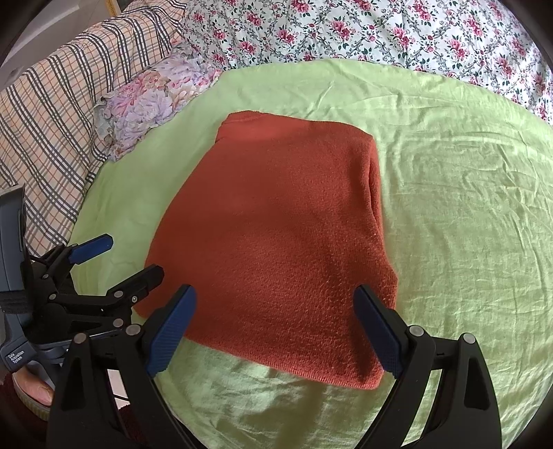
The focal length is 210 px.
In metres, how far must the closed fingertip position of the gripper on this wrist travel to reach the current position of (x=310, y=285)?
0.031

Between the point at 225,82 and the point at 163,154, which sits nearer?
the point at 163,154

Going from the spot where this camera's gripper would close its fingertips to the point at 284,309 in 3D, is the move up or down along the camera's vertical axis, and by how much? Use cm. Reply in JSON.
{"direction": "down", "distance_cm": 2.1}

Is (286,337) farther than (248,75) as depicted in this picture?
No

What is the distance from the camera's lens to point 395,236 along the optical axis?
0.184 metres

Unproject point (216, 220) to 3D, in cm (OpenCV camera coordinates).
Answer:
(-5.7, -0.7, 20.4)

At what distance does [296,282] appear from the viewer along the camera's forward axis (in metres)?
0.153

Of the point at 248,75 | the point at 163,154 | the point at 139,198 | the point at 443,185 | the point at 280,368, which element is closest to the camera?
the point at 280,368

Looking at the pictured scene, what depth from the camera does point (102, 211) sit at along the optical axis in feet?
1.137

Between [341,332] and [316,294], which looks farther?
[316,294]

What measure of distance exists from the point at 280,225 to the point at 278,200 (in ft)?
0.097

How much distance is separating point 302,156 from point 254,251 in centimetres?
12.7

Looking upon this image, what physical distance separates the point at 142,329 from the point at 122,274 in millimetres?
237

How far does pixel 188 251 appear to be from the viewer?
0.193 metres

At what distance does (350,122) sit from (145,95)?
0.603 meters

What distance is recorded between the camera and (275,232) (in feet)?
0.593

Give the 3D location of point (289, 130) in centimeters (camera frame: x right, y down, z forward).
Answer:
(2.0, -14.0, 28.3)

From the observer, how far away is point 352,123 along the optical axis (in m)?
0.309

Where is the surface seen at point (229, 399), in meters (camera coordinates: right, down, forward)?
(-0.039, 0.148, 0.137)

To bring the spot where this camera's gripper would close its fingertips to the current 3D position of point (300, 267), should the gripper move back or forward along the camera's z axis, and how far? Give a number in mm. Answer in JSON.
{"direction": "forward", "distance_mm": 29}

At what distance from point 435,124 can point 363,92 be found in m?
0.155

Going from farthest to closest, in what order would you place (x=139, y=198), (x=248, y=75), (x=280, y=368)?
(x=248, y=75) > (x=139, y=198) > (x=280, y=368)

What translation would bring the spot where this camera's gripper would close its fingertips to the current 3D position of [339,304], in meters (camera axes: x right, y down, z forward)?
(0.042, 0.014, 0.003)

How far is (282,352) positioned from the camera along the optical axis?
0.402 ft

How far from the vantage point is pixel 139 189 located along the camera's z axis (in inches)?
13.76

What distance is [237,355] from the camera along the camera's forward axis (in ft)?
0.435

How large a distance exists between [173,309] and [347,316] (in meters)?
0.105
